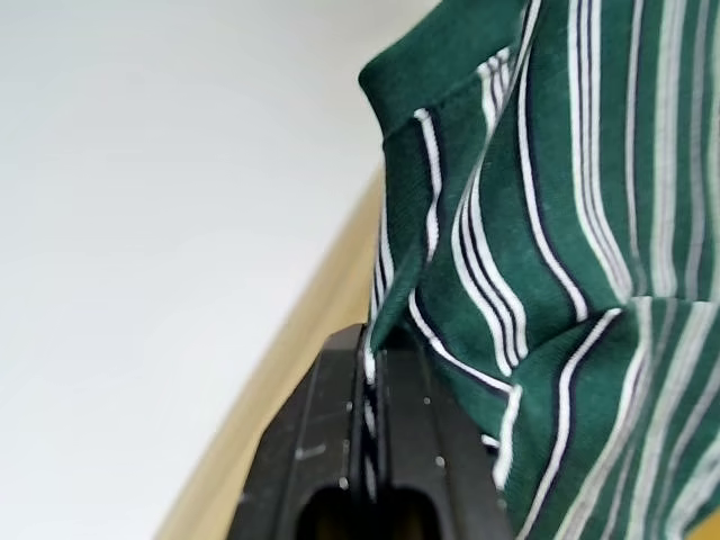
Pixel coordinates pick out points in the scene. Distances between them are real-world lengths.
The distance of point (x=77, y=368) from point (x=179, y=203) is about twenty-six centimetres.
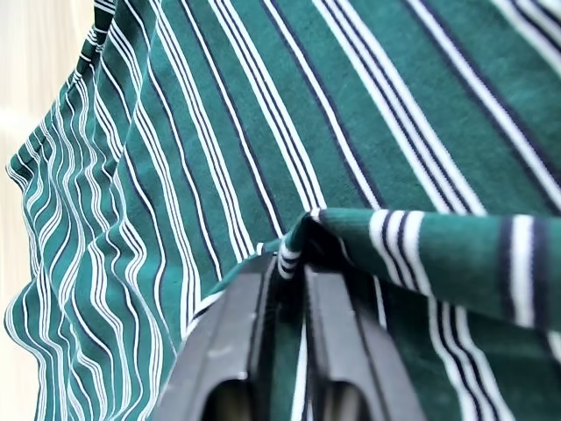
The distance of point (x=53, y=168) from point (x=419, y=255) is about thirty centimetres.
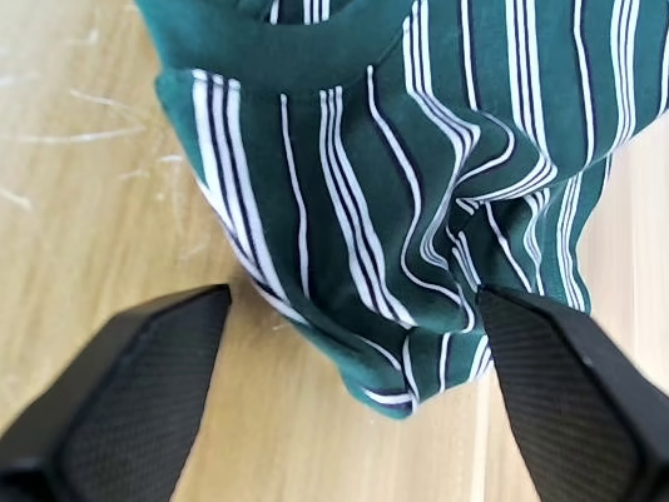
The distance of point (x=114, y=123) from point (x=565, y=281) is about nineteen centimetres.
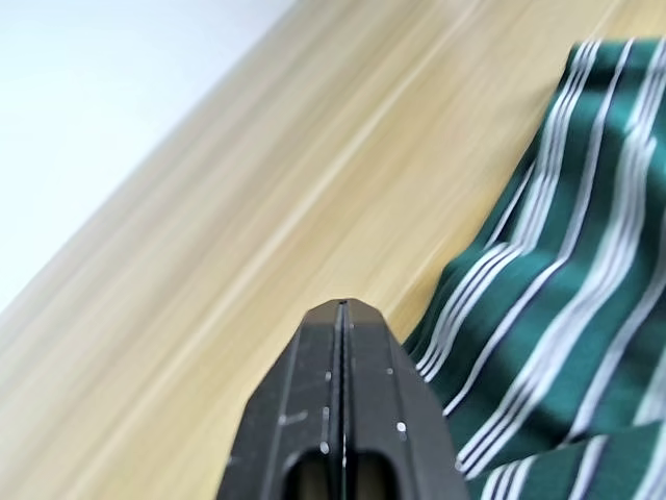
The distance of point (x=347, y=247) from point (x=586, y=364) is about thirteen centimetres.
